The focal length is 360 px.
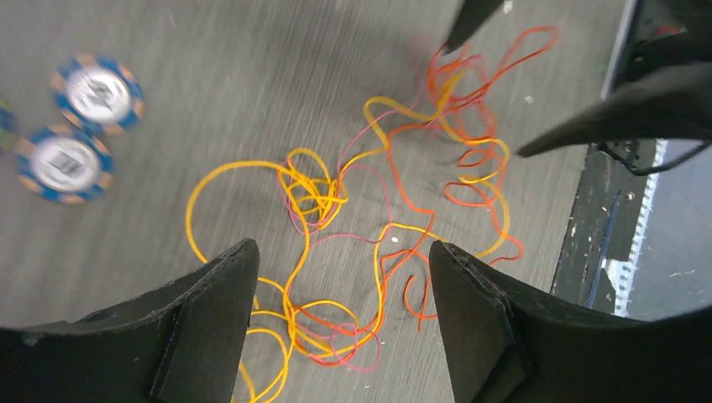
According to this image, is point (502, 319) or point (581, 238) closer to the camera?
point (502, 319)

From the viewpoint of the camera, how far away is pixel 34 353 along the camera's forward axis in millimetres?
45

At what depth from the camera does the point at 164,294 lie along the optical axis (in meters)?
0.09

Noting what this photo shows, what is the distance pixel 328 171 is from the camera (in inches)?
10.02

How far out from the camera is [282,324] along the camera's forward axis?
9.70 inches

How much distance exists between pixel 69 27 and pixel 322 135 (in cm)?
15.0

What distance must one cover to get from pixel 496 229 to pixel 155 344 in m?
0.30

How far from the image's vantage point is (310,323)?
0.26 m

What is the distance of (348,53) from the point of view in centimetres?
25.6

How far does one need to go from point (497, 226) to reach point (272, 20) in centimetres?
24.5

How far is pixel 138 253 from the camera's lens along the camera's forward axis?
20.8cm

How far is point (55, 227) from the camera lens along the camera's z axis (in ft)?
0.63

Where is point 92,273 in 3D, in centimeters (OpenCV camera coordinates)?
(-14.6, 3.9, 19.9)

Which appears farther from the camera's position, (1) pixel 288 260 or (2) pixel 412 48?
(2) pixel 412 48

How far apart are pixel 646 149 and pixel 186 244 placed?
1.557 feet

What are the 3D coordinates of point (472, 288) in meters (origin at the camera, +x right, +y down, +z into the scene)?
(0.032, 0.024, 0.100)

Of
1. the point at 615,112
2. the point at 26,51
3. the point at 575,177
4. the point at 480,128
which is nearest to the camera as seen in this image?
the point at 615,112
